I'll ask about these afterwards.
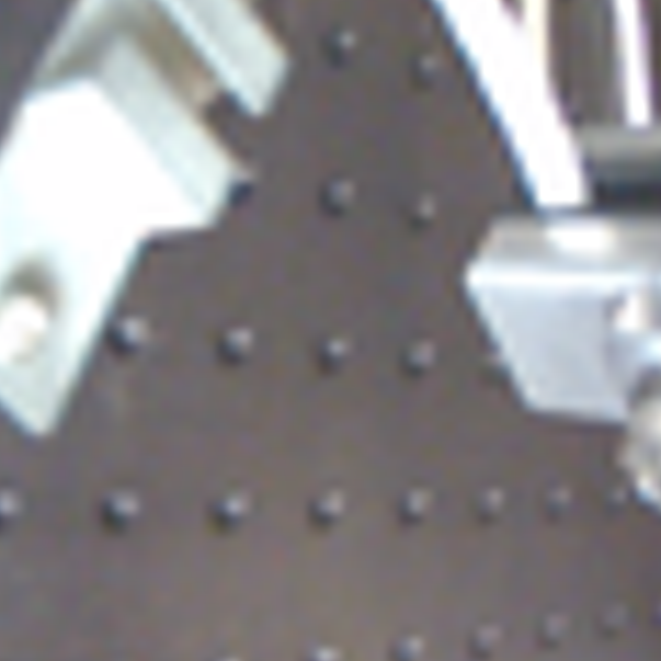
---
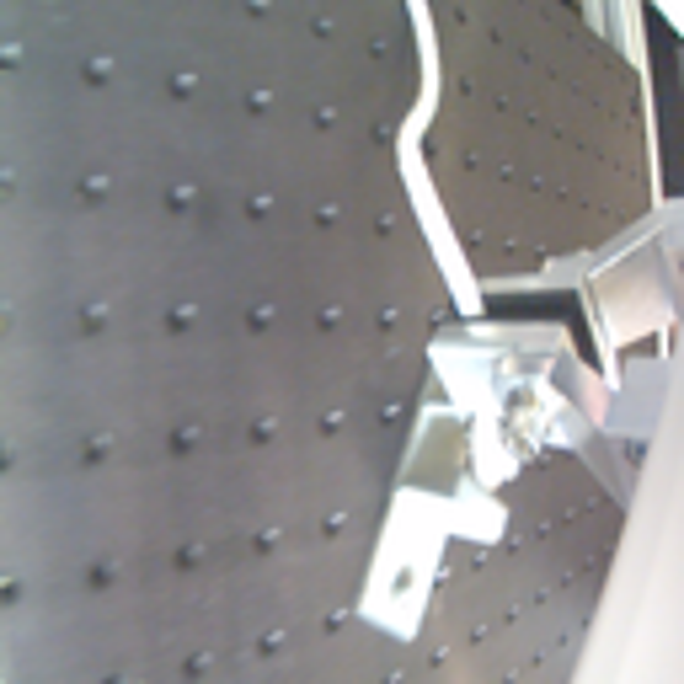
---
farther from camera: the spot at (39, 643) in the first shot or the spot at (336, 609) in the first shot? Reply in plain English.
Looks like the spot at (336, 609) in the first shot.
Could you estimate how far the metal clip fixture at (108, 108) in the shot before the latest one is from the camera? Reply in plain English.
Close to 19.2 cm.
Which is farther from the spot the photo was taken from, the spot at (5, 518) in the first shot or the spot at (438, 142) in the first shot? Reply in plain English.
I think the spot at (438, 142) in the first shot.
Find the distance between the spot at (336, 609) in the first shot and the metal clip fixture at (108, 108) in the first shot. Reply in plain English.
Looks like 10.4 cm.
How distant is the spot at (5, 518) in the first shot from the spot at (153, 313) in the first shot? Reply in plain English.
Roughly 4.1 cm in a straight line.
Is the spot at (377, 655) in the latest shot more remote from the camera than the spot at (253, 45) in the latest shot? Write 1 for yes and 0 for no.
1
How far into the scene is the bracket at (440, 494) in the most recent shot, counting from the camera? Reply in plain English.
It's roughly 17.8 cm from the lens.
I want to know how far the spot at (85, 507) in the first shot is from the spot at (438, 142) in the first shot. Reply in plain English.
I'd say 10.6 cm.
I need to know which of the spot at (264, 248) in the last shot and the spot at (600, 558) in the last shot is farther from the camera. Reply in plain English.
The spot at (600, 558) in the last shot.
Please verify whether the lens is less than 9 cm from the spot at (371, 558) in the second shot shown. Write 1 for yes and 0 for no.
0
